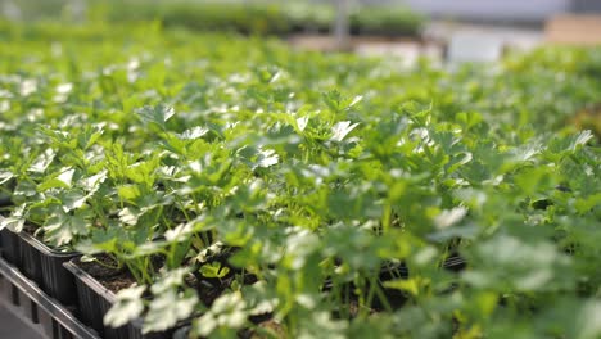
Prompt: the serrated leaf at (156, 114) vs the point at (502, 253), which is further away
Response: the serrated leaf at (156, 114)

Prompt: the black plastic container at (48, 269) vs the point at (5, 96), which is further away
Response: the point at (5, 96)

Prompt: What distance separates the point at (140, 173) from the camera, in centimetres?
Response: 109.7 cm

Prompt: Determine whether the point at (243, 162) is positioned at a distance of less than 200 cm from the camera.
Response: yes

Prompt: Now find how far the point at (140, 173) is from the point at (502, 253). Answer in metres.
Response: 0.435 m

